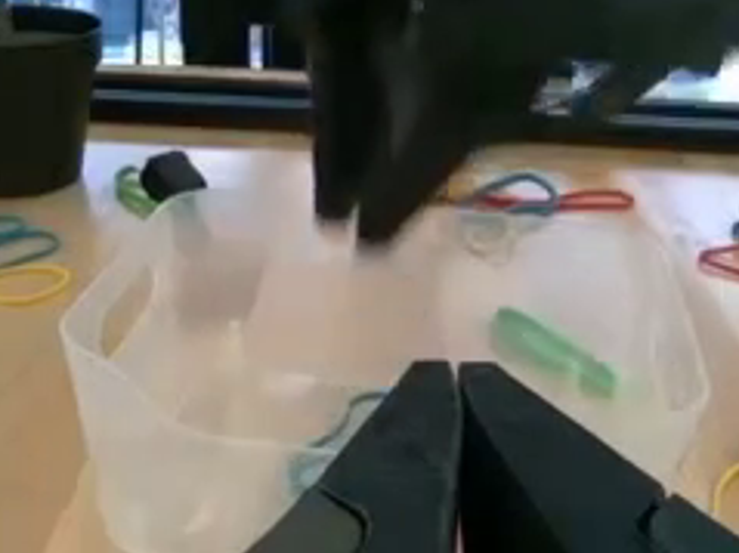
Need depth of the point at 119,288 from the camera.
35.0cm
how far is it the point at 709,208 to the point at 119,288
41.7cm
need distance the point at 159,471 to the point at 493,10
16.8cm
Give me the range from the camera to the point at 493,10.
25.3cm
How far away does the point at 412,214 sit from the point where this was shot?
31.1cm
